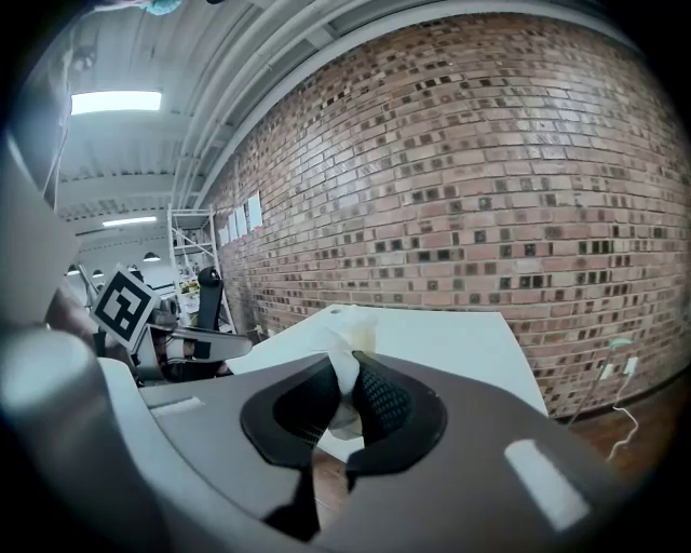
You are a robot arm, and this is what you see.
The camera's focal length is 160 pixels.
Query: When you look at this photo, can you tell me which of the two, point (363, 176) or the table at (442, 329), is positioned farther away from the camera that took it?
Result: point (363, 176)
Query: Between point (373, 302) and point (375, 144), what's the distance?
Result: around 0.762 metres
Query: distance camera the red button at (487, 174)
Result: There isn't a red button in this view.
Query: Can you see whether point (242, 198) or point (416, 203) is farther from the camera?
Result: point (242, 198)
